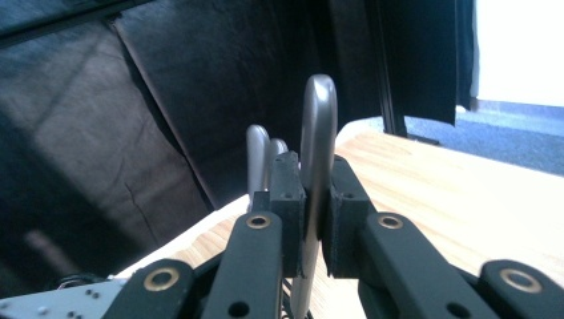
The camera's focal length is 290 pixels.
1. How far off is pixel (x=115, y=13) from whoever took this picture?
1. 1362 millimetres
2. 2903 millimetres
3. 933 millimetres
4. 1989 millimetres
3. 933 millimetres
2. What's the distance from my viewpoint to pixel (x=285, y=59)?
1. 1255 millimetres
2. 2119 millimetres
1. 1255 millimetres
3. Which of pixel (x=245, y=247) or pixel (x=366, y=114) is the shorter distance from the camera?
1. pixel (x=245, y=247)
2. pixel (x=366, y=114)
1. pixel (x=245, y=247)
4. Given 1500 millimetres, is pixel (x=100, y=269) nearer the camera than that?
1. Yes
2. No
1. Yes
